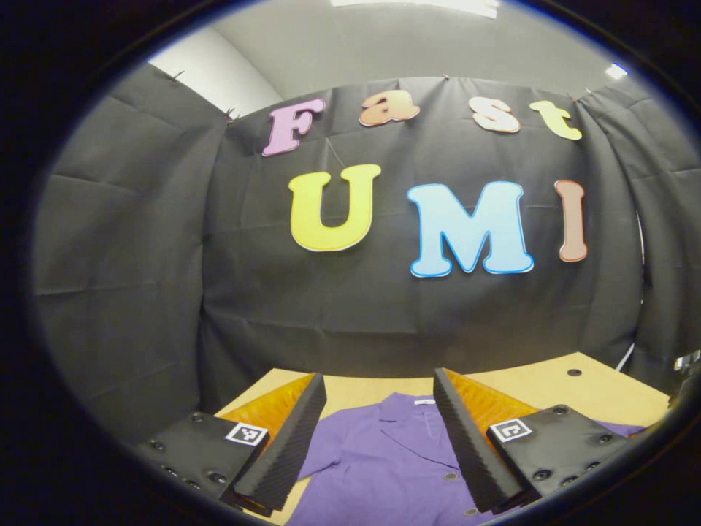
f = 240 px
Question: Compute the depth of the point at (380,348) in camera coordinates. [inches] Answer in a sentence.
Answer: The depth of the point at (380,348) is 28.5 in.

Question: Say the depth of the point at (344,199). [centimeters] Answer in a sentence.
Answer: From the viewpoint of this photo, the point at (344,199) is 83.4 cm away.

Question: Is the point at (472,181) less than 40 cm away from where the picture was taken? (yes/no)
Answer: no

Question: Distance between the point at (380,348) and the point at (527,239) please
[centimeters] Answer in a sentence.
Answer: The distance from the point at (380,348) to the point at (527,239) is 63.3 cm.

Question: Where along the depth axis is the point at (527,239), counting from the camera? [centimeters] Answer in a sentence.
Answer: The point at (527,239) lies at roughly 58.0 cm from the camera.

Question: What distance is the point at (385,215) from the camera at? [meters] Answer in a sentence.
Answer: From the lens, the point at (385,215) is about 0.759 m away.

